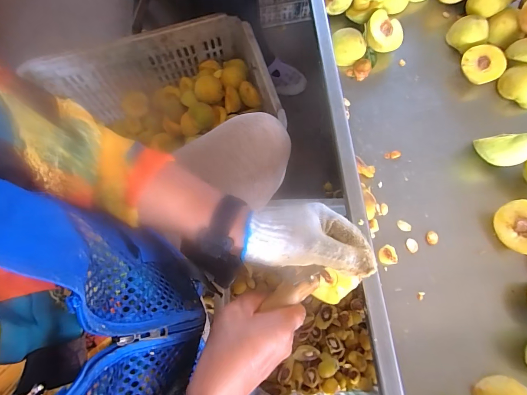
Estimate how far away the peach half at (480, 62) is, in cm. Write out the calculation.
Edges: (460, 64), (507, 64)
Real span ≈ 7.2 cm
Span in the image = 507 - 460 = 47 px
Focal length ≈ 310 px
Depth = focal length · real span / span in the image = 310 · 7.2 / 47 = 47.5 cm
